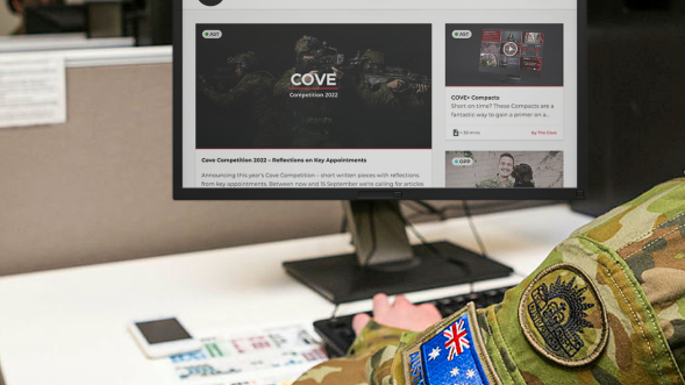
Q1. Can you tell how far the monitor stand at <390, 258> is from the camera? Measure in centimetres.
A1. 172.5cm.

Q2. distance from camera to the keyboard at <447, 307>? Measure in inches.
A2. 61.5in.

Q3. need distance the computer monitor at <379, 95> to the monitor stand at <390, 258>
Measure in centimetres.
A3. 24.2cm.

